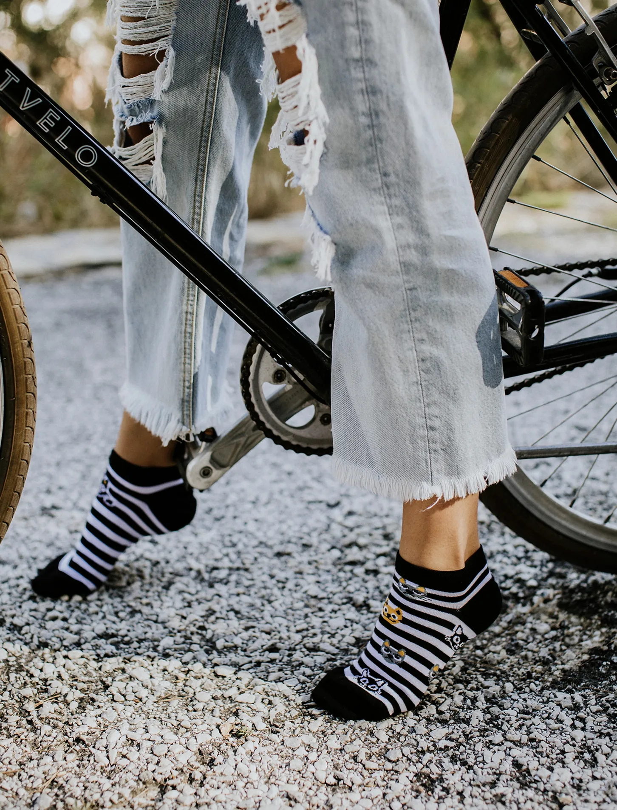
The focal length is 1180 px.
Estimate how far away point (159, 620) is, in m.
1.451
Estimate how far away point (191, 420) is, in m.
1.404
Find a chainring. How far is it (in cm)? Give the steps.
Pixel: (289, 386)
Edges: (285, 448), (300, 293)
Size in the image = sqrt((300 - 285)^2 + (448 - 293)^2) = 156 px
Physical size: about 17.9 cm
Distance = focal length * physical size / size in the image = 1180 * 17.9 / 156 = 135.4 cm
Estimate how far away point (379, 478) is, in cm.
119.8
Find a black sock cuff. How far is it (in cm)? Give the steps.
Pixel: (442, 576)
Edges: (398, 575), (481, 570)
Size in the image = sqrt((481 - 398)^2 + (575 - 570)^2) = 83 px
Physical size: about 8.9 cm
Distance = focal length * physical size / size in the image = 1180 * 8.9 / 83 = 126.5 cm
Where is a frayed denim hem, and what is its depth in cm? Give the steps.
Pixel: (425, 487)
Edges: (338, 479), (515, 471)
Size in the image = sqrt((515 - 338)^2 + (479 - 471)^2) = 177 px
Physical size: about 18.0 cm
Distance = focal length * physical size / size in the image = 1180 * 18.0 / 177 = 120.0 cm
